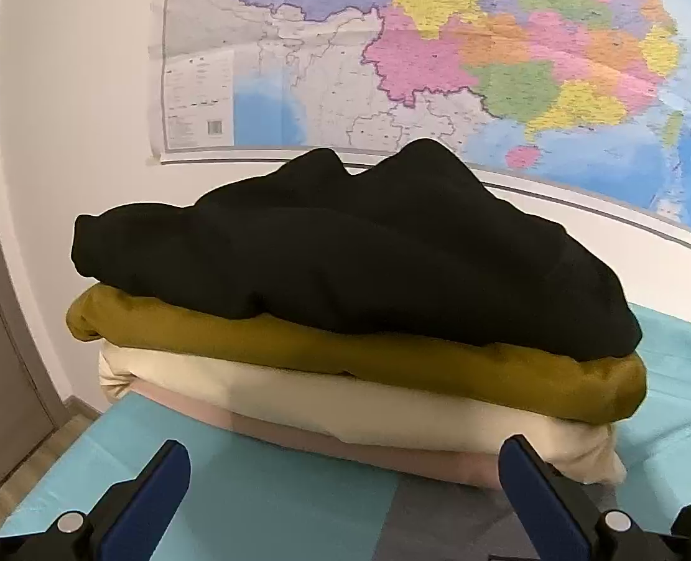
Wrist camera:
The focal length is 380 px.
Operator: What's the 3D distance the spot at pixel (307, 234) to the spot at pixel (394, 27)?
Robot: The distance separating the spot at pixel (307, 234) and the spot at pixel (394, 27) is roughly 28.6 centimetres.
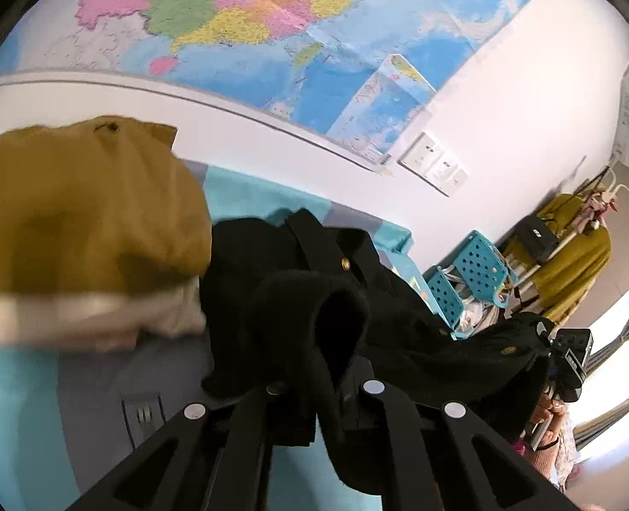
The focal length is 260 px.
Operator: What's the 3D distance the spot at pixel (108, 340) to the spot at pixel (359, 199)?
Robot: The distance separating the spot at pixel (108, 340) and the spot at pixel (359, 199) is roughly 49.9 centimetres.
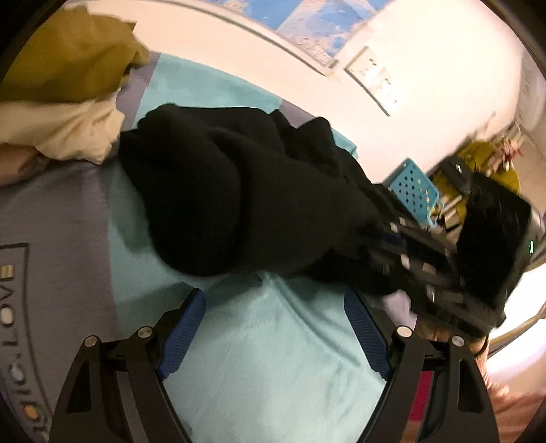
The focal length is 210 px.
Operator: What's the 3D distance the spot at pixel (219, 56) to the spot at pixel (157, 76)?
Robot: The distance separating the spot at pixel (219, 56) and the spot at pixel (157, 76) is roughly 10.5 centimetres.
